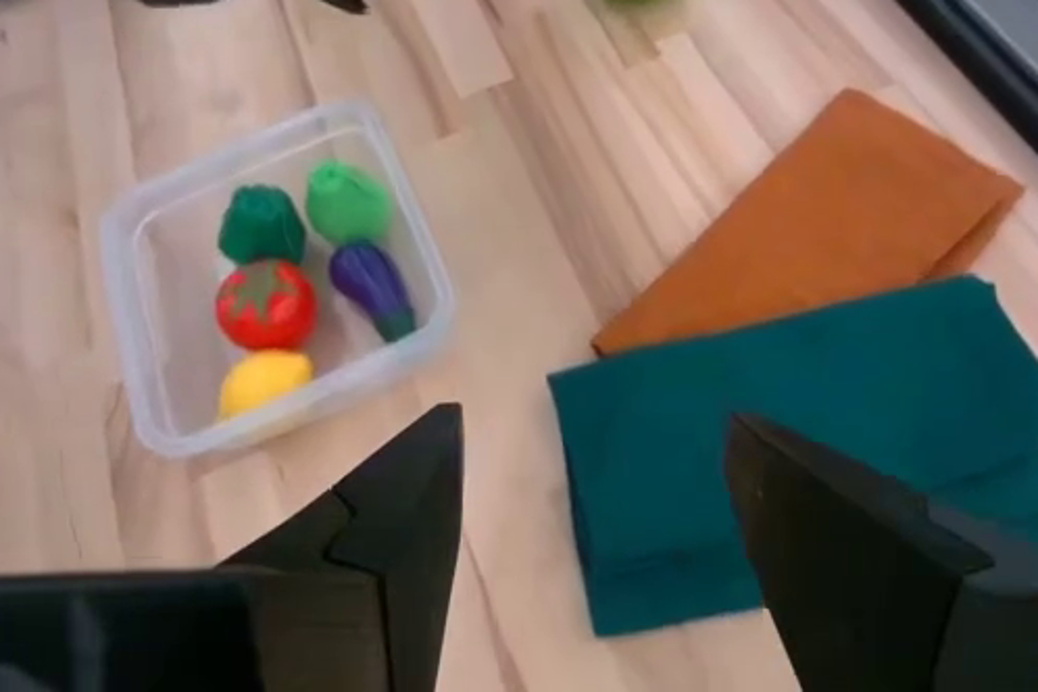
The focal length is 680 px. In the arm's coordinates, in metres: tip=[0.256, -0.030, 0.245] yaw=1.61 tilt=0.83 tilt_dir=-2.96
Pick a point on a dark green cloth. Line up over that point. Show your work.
Dark green cloth: pixel (590, 445)
Going straight down, the gripper lands at: (624, 584)
Gap right in the image ≈ -0.012 m
Gap up in the image ≈ 0.065 m
Image right, in the arm's axes = (cos(yaw), sin(yaw)) = (cos(1.61), sin(1.61)) = (-0.039, 0.999)
Image up, in the arm's axes = (-sin(yaw), cos(yaw)) = (-0.999, -0.039)
Move = gap right × image right + gap up × image up = -0.012 × (-0.039, 0.999) + 0.065 × (-0.999, -0.039) = (-0.064, -0.015) m
Goal = tip + move = (0.256, -0.030) + (-0.064, -0.015) = (0.192, -0.045) m
Length of the move = √((-0.064)² + (-0.015)²) = 0.066 m
Lined up before the move (within 0.02 m)? 0.066 ≥ 0.02, so no
